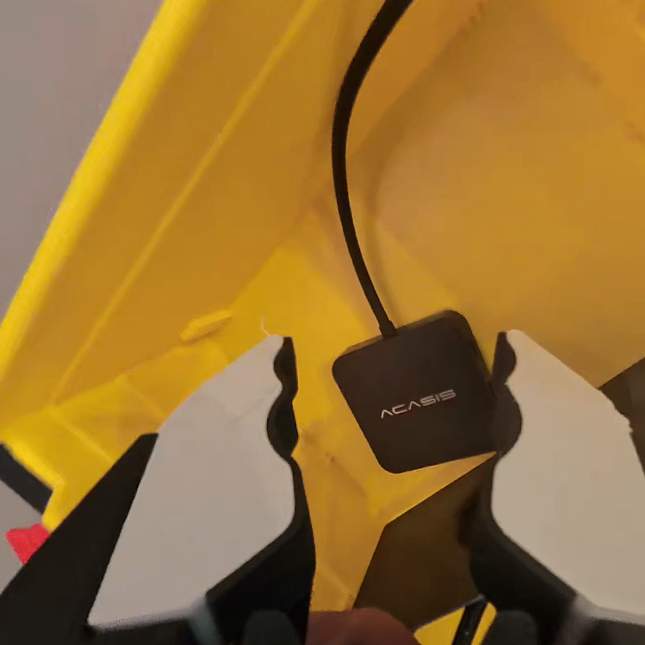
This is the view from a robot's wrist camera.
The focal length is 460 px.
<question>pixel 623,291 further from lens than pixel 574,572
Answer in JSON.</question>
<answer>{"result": true}</answer>
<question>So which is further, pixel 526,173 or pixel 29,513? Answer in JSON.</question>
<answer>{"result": "pixel 29,513"}</answer>
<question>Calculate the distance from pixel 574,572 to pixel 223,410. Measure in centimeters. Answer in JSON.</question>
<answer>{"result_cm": 7.1}</answer>
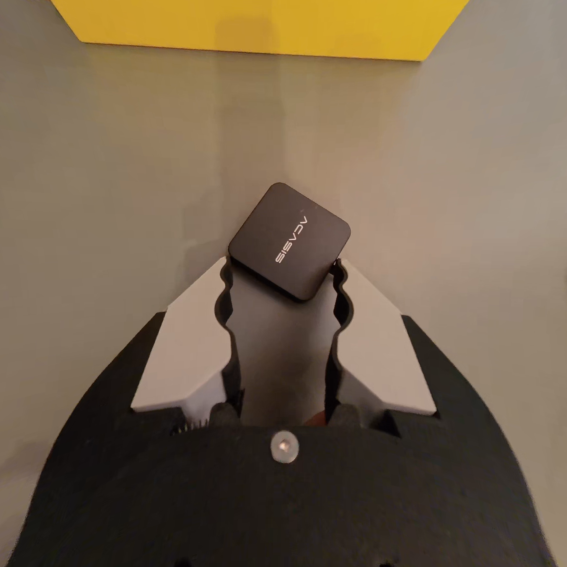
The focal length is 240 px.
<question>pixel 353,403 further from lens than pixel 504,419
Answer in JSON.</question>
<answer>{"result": false}</answer>
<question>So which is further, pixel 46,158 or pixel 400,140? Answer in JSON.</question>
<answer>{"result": "pixel 400,140"}</answer>
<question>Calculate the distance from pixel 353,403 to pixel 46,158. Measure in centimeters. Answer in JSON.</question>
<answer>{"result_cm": 22.3}</answer>
